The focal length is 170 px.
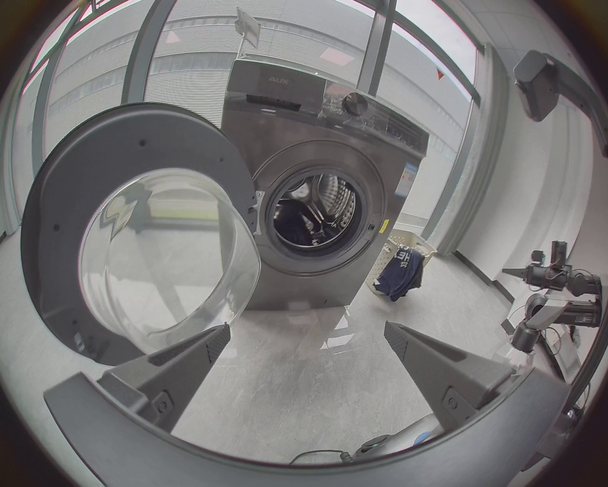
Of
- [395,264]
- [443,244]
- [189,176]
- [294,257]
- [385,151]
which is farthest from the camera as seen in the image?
[443,244]

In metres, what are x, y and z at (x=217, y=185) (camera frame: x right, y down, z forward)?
(-0.149, -0.097, 0.249)

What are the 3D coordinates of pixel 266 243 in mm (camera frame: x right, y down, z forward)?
(-121, 0, 501)

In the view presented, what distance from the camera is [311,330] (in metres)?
0.67

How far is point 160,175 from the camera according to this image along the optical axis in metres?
0.15

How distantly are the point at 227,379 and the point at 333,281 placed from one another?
534 mm

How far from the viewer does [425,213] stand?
1744 mm

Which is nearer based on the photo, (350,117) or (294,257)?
(350,117)

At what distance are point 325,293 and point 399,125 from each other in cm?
66.6

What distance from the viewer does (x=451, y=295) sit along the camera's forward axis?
43.22 inches

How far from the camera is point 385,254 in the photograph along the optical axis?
0.84m

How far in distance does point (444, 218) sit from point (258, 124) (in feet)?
6.84

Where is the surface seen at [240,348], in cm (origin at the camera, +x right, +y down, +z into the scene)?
(-24.4, 39.5, 52.8)

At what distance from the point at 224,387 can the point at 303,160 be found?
2.383 feet

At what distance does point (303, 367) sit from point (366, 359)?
0.27m

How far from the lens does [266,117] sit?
305mm

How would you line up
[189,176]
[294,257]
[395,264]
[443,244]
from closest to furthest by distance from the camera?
[189,176], [294,257], [395,264], [443,244]

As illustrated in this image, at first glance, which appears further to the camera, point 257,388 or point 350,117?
point 257,388

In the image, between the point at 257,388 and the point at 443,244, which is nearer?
the point at 257,388

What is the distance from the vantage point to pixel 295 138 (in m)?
0.35

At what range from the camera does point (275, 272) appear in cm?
56.3

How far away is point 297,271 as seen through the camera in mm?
590

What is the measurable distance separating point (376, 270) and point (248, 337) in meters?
0.75
